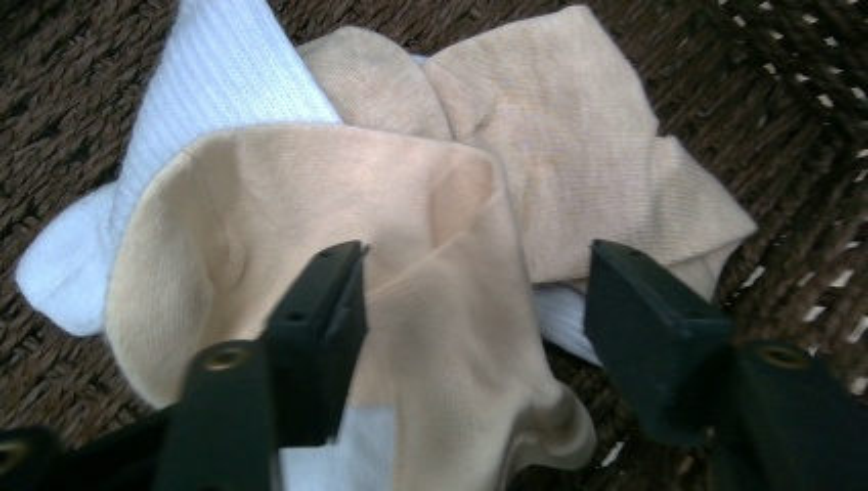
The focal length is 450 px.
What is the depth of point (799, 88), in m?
0.164
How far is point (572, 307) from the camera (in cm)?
14.4
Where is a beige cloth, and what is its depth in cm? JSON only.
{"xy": [471, 217], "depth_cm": 11.2}
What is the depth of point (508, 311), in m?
0.110
